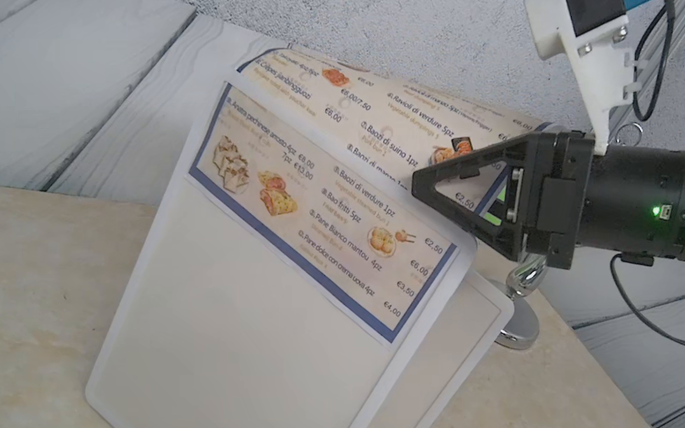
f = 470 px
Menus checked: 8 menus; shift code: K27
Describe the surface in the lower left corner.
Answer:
It is a smooth, beige surface with a faint marbled look.
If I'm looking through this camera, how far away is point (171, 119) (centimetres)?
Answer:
64.3 centimetres
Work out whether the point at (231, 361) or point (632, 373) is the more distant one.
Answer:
point (632, 373)
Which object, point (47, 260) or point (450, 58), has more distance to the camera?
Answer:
point (450, 58)
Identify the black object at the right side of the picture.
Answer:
It is a robotic gripper with open-framed fingers and a small green light on its body.
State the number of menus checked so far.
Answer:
8 menus have been checked so far.
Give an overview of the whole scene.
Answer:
A black gripper is at the edge of a white-framed board with a printed food menu on its upper part. Another menu sheet with food pictures and prices is behind it, and a shiny metal object stands nearby. The background includes pale wood-look panels and a speckled grey area.
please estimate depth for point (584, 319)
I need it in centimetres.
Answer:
89.3 centimetres
